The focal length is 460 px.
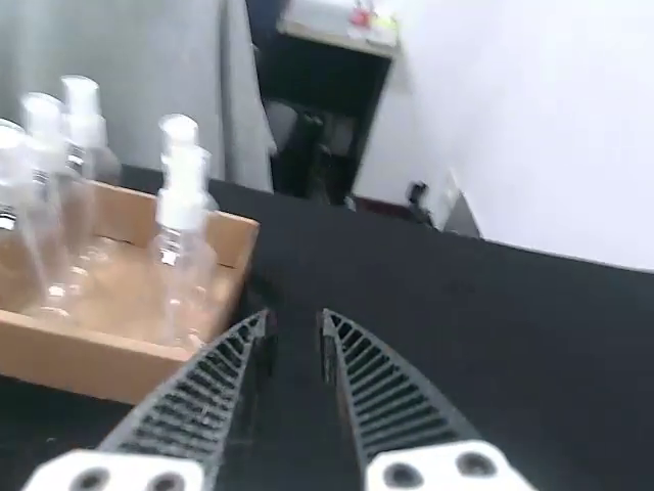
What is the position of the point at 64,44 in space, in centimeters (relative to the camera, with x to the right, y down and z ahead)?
(-30.5, -23.3, 55.1)

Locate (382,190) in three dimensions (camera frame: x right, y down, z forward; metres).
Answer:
(0.242, -0.202, 1.853)

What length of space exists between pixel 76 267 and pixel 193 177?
0.514ft

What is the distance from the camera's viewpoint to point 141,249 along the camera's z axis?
38.0 cm

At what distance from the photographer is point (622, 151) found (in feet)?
2.53

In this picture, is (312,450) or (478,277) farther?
(478,277)

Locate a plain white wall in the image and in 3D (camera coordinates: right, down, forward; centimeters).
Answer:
(521, 114), at (46.9, -29.9, 109.6)

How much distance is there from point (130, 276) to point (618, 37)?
0.90 metres

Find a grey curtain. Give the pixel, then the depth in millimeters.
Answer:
(134, 72), 588 millimeters

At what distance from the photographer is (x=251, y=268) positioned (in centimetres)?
38.2

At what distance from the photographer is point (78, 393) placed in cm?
28.3

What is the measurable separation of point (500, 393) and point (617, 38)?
2.591 feet

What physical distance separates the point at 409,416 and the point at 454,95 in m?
1.48

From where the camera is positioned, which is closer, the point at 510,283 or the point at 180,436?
the point at 180,436

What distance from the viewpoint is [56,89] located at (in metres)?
0.57

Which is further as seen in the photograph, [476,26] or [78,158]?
[476,26]

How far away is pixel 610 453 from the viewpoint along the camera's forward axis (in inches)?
11.67

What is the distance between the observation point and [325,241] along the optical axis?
16.81 inches

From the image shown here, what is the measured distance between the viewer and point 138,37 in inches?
22.52
